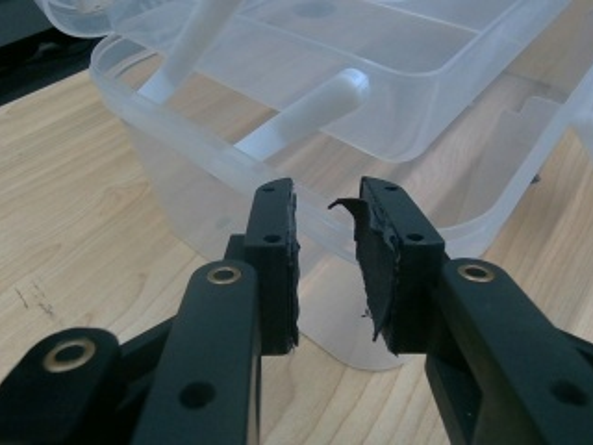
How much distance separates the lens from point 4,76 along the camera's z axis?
66.49 inches

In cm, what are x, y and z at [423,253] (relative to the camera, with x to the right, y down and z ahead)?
(2.6, 0.6, 8.1)

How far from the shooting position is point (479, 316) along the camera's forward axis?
0.065 m

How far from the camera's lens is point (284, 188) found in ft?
0.363

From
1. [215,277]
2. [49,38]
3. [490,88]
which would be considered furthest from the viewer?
[49,38]

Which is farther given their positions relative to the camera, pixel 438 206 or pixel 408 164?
pixel 408 164

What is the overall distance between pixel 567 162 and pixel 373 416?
8.93 inches

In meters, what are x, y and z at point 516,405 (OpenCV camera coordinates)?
(0.028, 0.023, 0.050)

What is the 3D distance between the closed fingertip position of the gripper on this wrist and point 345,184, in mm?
163

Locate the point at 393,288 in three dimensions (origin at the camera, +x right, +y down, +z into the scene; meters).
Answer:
(0.021, 0.014, 0.085)

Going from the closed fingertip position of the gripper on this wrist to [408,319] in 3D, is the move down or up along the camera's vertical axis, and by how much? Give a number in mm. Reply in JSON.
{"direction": "down", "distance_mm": 19}

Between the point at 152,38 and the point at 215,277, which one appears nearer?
the point at 215,277

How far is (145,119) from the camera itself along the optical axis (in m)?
0.163

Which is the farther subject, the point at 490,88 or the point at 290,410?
the point at 490,88

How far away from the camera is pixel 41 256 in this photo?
0.240 m

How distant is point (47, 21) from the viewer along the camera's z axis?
1421 millimetres

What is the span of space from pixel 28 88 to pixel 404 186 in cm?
185.4

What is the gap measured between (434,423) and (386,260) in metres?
0.121

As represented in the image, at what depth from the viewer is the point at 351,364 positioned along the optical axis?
190 mm

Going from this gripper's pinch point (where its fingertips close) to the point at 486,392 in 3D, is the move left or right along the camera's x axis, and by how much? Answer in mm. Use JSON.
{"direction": "right", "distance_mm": 17}

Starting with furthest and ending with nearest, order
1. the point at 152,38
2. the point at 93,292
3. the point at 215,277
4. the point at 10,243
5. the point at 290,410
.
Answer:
the point at 10,243, the point at 93,292, the point at 152,38, the point at 290,410, the point at 215,277

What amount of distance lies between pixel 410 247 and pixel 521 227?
0.650ft

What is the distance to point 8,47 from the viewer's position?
166.9 cm

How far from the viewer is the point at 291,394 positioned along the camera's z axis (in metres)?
0.183

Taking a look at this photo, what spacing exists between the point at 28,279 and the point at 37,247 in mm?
23

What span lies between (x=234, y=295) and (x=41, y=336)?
0.611 feet

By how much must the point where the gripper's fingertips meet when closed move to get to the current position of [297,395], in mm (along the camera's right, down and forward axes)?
(-10, 77, 71)
